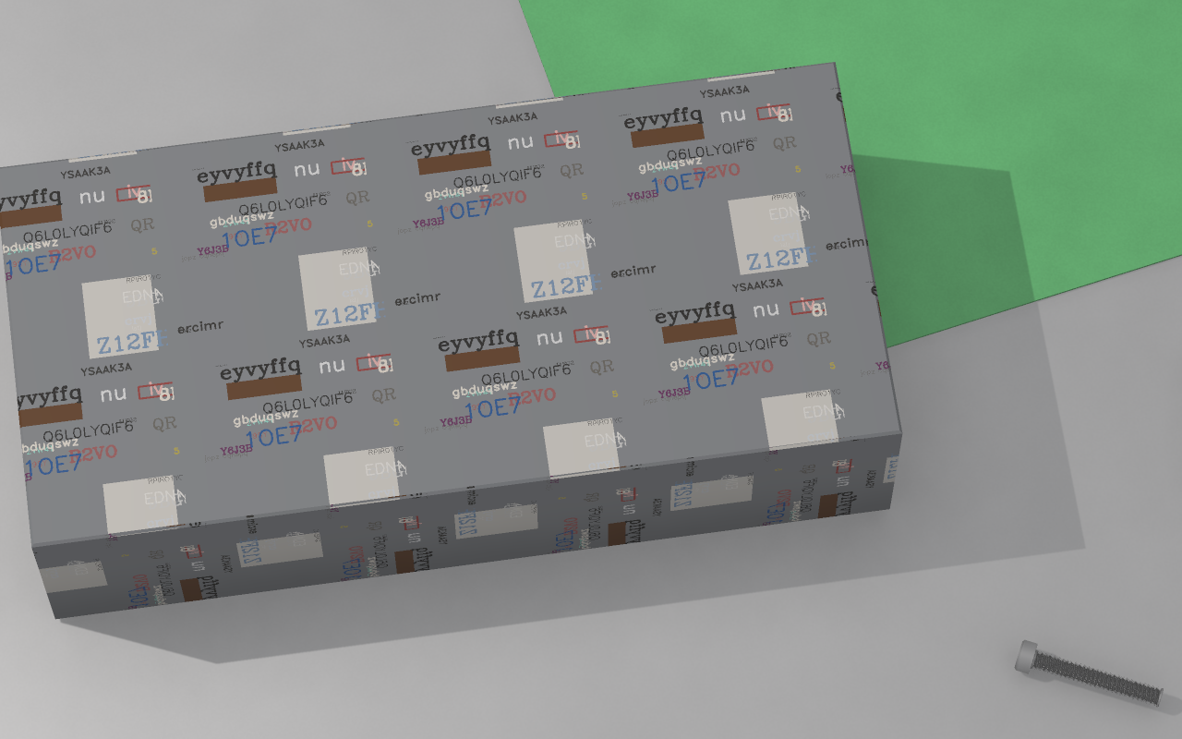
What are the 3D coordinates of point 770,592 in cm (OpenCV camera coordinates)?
(5.3, 6.6, 131.6)

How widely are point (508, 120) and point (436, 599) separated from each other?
14.3 cm

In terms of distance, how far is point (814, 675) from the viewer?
1306 millimetres

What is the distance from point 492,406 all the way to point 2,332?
0.558 feet

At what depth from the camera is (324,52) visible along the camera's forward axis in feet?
4.546

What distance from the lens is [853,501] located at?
1.314 metres

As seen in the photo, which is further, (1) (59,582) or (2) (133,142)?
(2) (133,142)

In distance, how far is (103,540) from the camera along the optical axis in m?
1.259

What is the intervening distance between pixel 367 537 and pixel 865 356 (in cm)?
15.2

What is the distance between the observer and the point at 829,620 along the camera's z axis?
4.306ft

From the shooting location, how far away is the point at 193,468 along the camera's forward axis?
126.4cm

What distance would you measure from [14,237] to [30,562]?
9.9 cm

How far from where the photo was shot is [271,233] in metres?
1.293

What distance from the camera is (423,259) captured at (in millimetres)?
1290

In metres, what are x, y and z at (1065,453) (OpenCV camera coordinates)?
(0.142, 0.025, 1.333)

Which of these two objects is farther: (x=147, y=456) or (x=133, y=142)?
(x=133, y=142)
